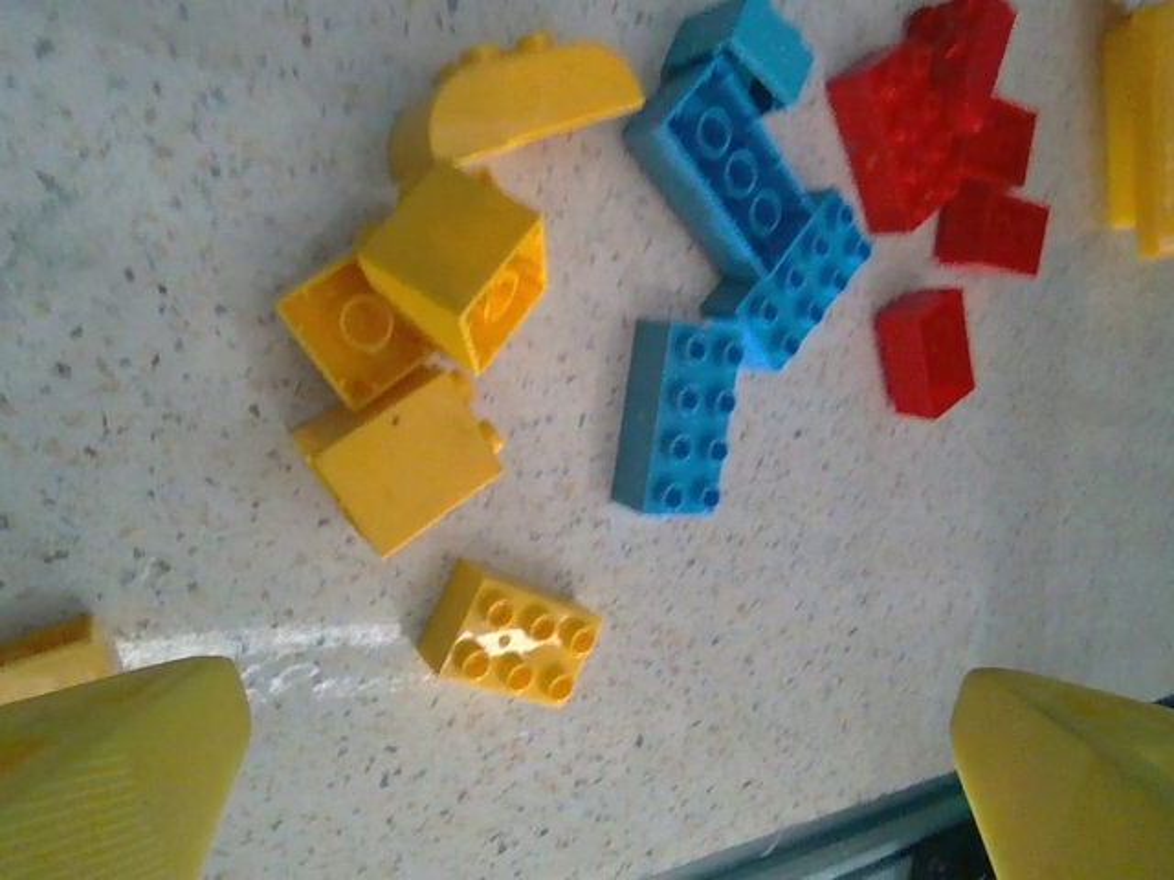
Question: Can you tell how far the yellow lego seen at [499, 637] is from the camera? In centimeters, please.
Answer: approx. 21.1 cm

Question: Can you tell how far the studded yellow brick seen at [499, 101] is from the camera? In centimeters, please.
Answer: approx. 16.9 cm

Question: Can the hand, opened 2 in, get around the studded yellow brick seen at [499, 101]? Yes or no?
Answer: yes

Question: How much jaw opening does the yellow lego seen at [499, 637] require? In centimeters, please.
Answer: approx. 3.3 cm

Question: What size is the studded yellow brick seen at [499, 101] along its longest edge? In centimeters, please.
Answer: approx. 6.1 cm

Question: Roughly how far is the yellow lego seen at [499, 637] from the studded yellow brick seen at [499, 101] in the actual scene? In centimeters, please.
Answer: approx. 14.5 cm

